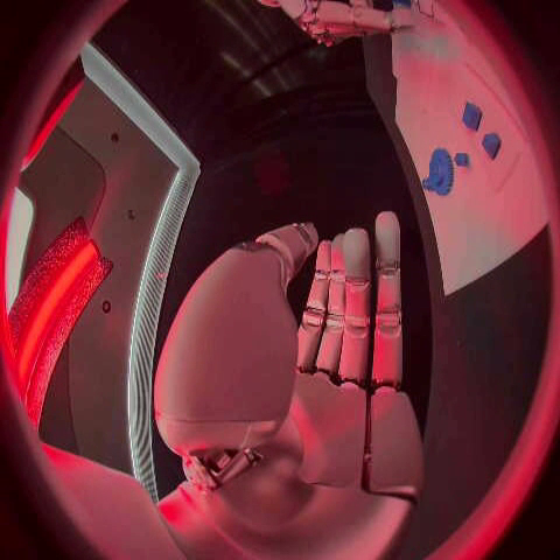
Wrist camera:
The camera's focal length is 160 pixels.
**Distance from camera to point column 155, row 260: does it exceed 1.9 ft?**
Yes.

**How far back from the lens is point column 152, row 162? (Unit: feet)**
The depth is 3.9 ft.

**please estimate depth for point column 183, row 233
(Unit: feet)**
Close to 4.3 ft.

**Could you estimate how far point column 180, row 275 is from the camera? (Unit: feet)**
Point column 180, row 275 sits about 3.9 ft away.

